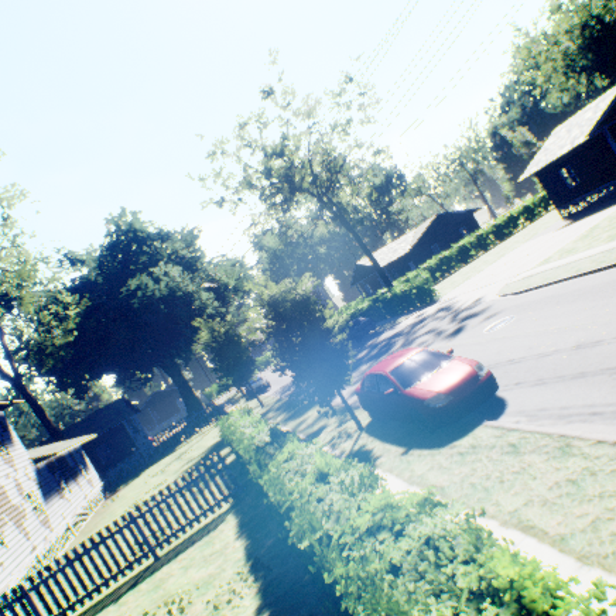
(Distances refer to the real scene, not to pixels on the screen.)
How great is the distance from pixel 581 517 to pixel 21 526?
76.1 ft

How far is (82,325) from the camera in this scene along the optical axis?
47.2m

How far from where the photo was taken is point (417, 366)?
11205mm

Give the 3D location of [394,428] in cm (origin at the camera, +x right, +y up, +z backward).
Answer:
(230, -318, -1181)

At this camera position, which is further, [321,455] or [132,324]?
[132,324]

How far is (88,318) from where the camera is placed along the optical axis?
154 feet

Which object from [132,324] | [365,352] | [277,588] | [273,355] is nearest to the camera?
[277,588]

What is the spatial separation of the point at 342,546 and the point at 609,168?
35.1 m

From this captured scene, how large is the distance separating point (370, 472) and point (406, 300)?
3145cm

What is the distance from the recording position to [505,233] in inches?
1973

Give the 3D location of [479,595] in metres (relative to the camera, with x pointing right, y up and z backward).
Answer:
(1.16, -1.94, -3.01)

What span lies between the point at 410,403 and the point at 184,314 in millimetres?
44361

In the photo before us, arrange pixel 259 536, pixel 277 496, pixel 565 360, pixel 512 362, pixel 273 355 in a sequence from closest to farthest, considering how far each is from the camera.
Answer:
pixel 277 496 < pixel 565 360 < pixel 259 536 < pixel 512 362 < pixel 273 355

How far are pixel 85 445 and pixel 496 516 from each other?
4267 centimetres

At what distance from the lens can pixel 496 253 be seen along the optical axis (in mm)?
40350

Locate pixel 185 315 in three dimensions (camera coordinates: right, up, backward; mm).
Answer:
(-14150, -929, -53230)

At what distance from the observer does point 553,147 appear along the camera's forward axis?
3444 cm

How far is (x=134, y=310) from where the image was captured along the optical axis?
5097cm

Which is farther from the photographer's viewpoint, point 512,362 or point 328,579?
point 512,362

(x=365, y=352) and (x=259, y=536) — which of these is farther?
(x=365, y=352)

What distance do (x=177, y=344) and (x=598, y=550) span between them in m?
51.8

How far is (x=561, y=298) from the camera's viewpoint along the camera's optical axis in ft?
48.2

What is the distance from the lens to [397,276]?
2586 inches
